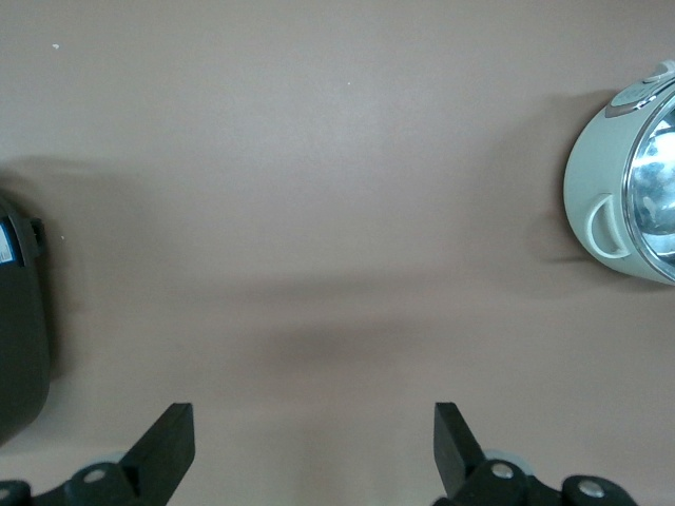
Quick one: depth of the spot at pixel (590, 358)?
23.2 in, roughly.
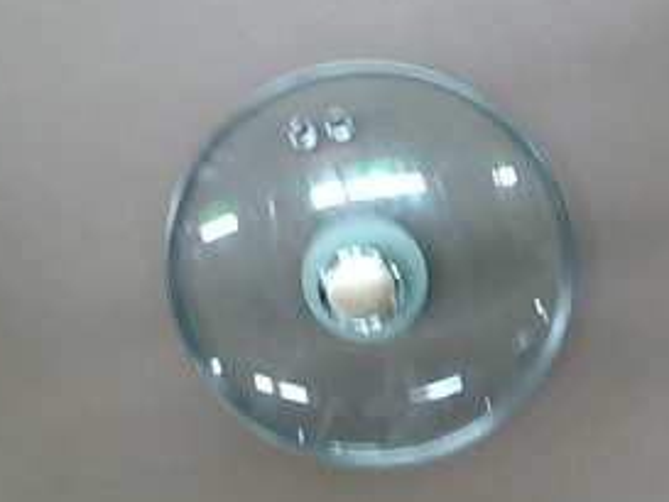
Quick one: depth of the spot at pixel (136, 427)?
23.4 in, roughly.
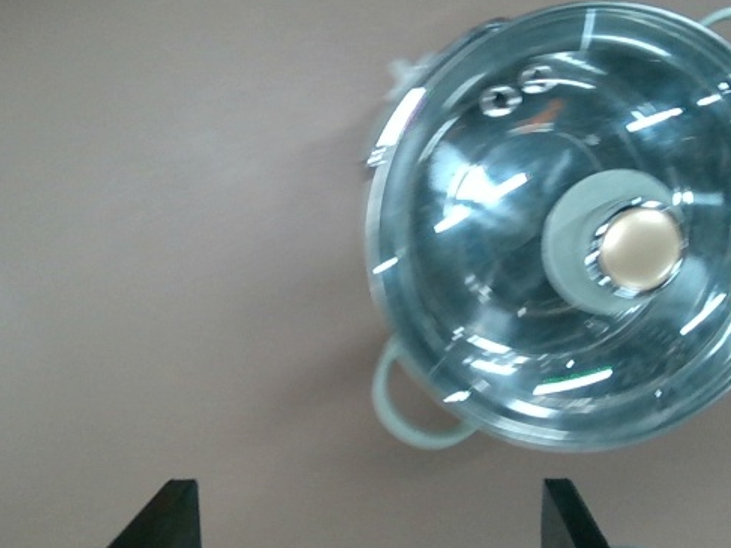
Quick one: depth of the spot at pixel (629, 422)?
12.5 in, roughly.
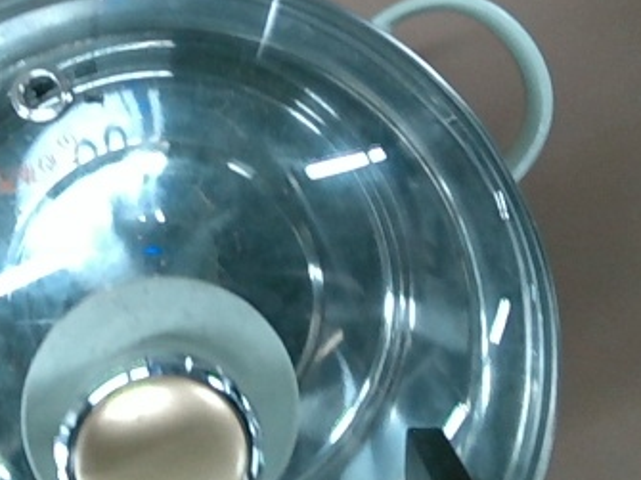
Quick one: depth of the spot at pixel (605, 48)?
15.0 in, roughly.
